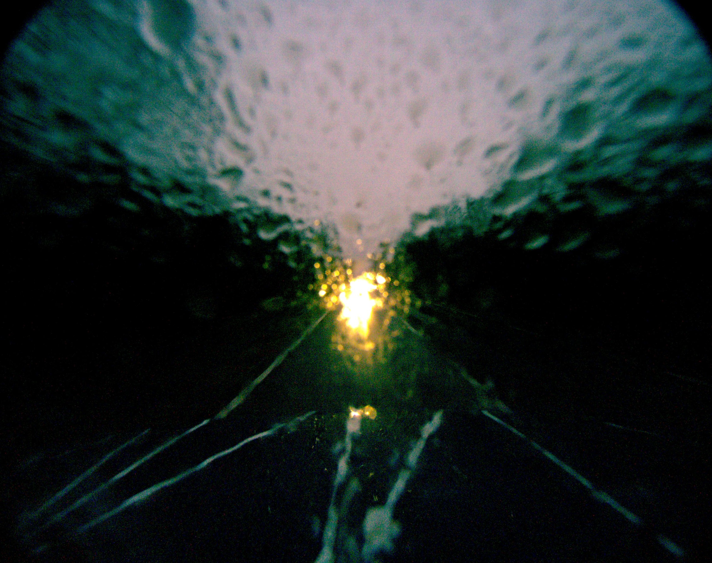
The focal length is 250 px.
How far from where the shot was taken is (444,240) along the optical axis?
38609 millimetres

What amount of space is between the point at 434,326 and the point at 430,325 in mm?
237

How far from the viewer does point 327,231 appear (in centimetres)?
5446

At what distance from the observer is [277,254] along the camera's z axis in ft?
104

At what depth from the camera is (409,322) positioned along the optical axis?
10082 millimetres

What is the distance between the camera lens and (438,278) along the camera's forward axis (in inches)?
1282

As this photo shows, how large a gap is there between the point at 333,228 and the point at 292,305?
40321 millimetres

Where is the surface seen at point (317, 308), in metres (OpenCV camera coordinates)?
(-2.82, 1.71, 17.79)

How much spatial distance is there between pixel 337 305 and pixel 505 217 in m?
33.1

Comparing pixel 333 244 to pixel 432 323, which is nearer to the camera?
pixel 432 323

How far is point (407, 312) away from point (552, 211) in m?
12.4

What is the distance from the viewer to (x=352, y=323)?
9961mm

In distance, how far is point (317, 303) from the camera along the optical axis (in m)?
21.4

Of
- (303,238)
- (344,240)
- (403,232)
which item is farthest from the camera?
(403,232)

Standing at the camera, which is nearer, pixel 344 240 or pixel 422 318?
pixel 422 318

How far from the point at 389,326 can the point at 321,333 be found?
2.49 meters

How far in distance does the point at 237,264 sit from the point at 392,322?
56.7 ft

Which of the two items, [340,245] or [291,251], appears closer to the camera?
[291,251]

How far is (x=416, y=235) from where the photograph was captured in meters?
65.6

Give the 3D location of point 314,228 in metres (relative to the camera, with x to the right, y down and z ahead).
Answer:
(-9.34, -12.12, 54.02)

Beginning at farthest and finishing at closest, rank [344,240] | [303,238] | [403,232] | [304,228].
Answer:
[403,232] → [344,240] → [304,228] → [303,238]

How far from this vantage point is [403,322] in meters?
9.92

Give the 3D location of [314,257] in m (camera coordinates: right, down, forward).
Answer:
(-8.56, -5.16, 49.43)
